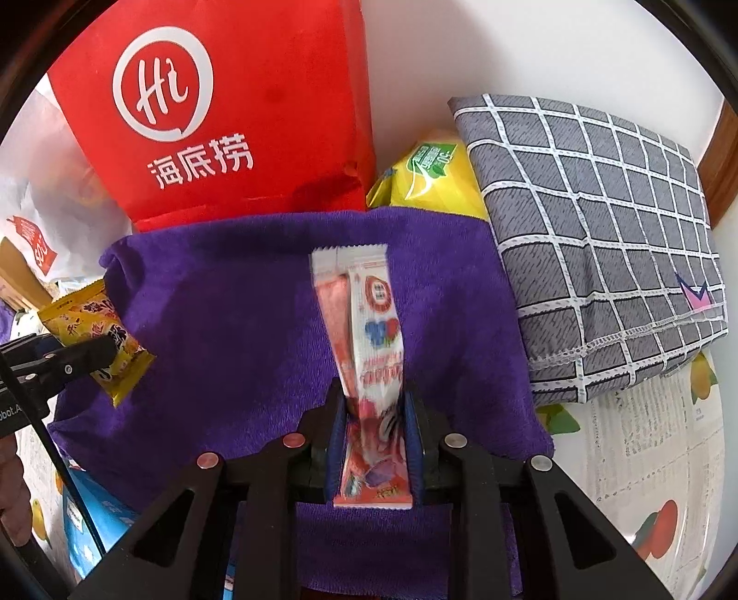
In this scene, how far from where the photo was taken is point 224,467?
6.4 centimetres

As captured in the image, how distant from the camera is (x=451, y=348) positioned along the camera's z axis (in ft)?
0.475

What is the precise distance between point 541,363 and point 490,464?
8.3cm

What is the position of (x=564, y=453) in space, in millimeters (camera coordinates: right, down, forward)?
(110, 81, 124)

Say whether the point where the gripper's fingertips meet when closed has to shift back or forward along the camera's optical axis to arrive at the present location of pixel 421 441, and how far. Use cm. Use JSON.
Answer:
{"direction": "back", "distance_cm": 5.2}

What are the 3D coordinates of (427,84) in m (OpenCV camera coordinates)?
(0.044, -0.192, 0.177)

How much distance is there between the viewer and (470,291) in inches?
5.88

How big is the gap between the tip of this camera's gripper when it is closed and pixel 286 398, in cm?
5.5

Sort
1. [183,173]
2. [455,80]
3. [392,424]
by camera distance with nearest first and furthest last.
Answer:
[392,424]
[183,173]
[455,80]

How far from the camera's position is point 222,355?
0.540 ft

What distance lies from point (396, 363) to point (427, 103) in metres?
0.220

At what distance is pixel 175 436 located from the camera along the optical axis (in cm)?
13.7

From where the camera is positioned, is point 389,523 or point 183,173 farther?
point 183,173

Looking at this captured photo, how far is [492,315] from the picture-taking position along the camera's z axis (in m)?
0.137

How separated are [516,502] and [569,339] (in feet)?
0.314

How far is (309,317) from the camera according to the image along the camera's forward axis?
17.2 centimetres

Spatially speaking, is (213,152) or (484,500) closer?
(484,500)

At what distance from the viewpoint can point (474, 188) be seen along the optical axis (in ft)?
0.559

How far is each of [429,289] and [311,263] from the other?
82mm

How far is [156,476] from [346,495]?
0.144 m

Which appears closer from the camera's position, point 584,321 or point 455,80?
point 584,321

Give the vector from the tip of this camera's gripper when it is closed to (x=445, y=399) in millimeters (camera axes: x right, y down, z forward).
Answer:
(34, 6, 6)

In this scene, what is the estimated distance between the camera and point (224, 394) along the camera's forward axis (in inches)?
5.98

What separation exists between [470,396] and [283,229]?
156 mm

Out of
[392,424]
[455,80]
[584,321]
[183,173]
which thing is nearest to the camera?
[392,424]

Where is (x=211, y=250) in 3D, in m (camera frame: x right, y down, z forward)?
(-0.130, -0.051, 0.195)

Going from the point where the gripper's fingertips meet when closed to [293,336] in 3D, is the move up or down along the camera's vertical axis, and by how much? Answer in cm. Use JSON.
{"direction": "up", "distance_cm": 2.3}
